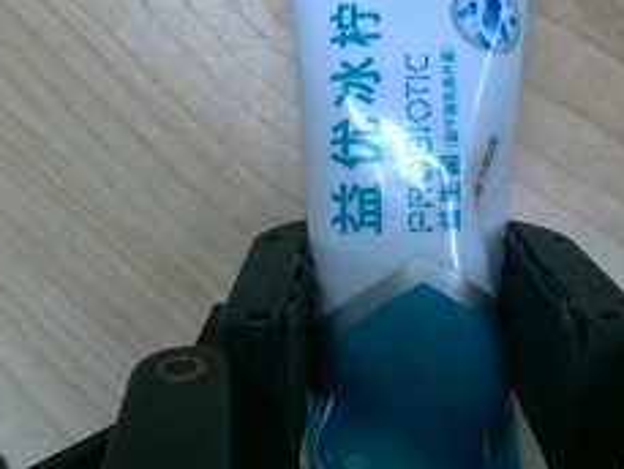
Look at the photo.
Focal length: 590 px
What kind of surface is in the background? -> A light wood-grain surface
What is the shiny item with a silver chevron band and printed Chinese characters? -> It is a tube that looks like toothpaste.
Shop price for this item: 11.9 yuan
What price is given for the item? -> 11.9 yuan
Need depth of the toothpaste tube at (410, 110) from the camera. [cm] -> 7.9 centimetres
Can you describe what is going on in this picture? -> A black two-jawed gripper is holding a white and teal tube, one jaw on each side. The tube has teal Chinese characters and the word PROBIOTIC printed along it. Behind it is a pale surface with a wood grain.
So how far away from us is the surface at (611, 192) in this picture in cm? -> 10.7 centimetres
